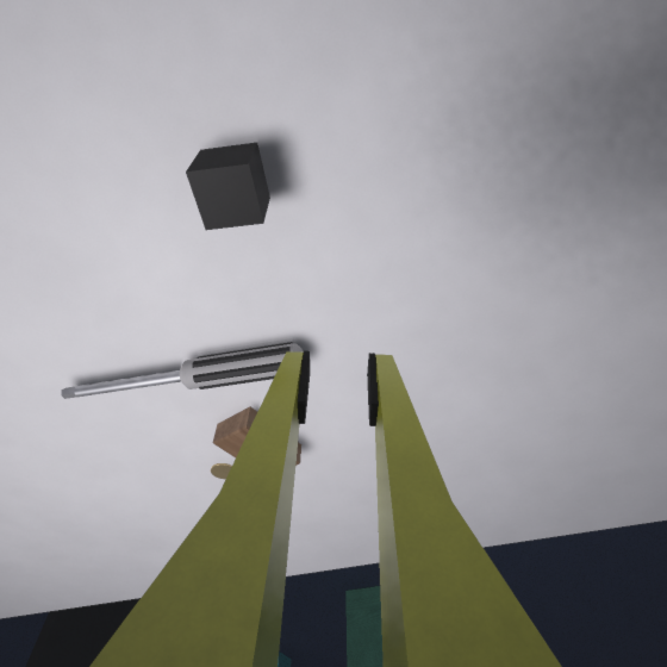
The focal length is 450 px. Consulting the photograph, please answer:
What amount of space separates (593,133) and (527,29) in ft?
0.178

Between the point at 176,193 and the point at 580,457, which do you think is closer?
the point at 176,193

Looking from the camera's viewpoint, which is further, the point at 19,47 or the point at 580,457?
the point at 580,457

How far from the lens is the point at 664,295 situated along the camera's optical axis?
248 mm

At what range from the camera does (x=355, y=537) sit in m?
0.440

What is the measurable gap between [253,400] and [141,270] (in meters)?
0.115

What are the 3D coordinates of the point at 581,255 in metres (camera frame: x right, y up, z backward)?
(0.128, 0.040, -0.231)

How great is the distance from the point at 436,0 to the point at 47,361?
0.285 metres

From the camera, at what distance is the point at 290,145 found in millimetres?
196

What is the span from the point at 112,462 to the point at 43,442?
0.168 ft

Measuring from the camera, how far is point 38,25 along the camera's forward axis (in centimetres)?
16.8

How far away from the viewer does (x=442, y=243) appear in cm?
22.7

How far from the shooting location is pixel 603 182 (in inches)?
8.12

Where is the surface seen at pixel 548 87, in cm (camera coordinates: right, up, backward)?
(8.7, 9.9, -18.1)

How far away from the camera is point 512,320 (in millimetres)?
260

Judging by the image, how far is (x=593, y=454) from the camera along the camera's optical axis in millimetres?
346

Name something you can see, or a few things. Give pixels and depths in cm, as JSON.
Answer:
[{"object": "block", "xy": [229, 186], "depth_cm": 18.1}, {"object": "screwdriver", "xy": [203, 372], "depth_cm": 26.5}, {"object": "coin", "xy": [220, 469], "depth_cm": 35.9}]

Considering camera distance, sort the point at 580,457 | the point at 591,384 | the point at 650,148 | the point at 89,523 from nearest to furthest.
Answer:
the point at 650,148
the point at 591,384
the point at 580,457
the point at 89,523
